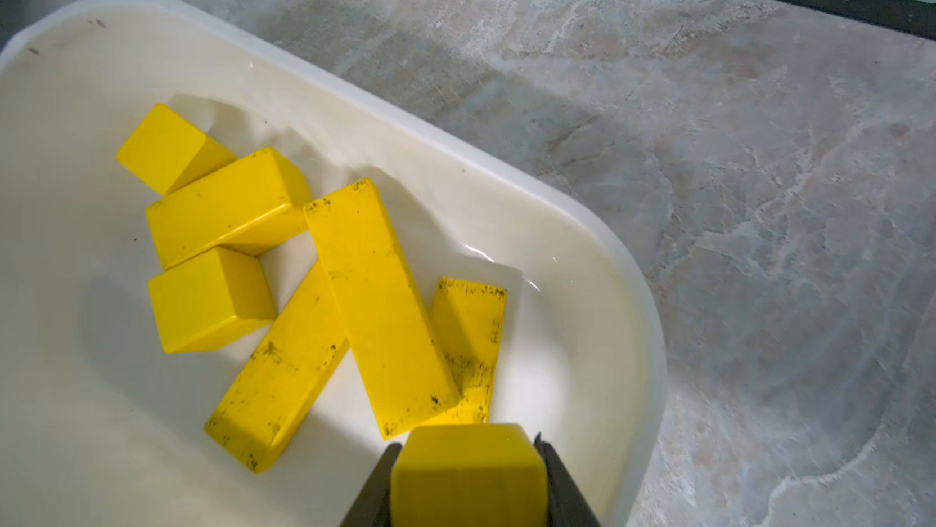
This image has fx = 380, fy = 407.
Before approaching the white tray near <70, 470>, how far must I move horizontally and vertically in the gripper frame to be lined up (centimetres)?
14.1 cm to the left; 4.0 cm down

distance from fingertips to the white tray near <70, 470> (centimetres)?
14.9 cm

